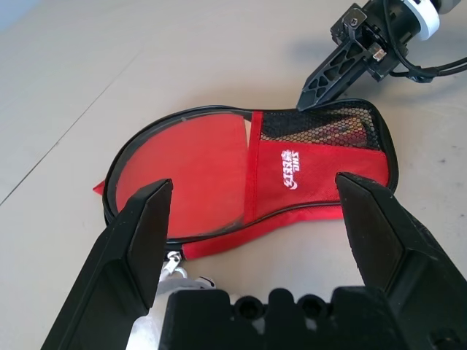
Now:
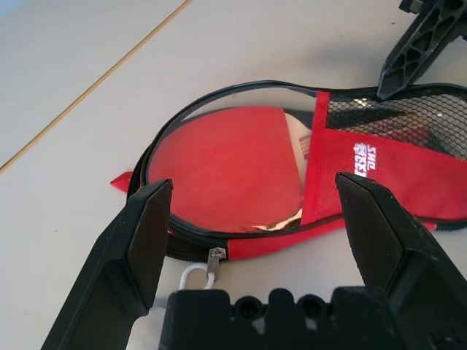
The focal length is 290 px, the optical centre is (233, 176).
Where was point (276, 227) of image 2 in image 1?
moved
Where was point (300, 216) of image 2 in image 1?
moved
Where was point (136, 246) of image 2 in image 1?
on the gripper
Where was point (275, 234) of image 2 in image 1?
moved
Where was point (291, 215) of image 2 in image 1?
moved
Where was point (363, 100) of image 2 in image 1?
moved
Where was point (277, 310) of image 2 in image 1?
on the gripper
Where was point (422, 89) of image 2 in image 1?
moved
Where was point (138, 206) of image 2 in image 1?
on the gripper
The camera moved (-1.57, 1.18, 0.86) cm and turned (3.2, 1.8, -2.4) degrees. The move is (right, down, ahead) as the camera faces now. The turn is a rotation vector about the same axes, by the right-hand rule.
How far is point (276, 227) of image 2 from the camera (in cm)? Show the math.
Match in image 1: it moved, so can't triangulate
Depth by eye ≈ 21.4 cm
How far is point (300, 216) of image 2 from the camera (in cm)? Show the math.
Match in image 1: it moved, so can't triangulate
Depth by eye ≈ 21.6 cm
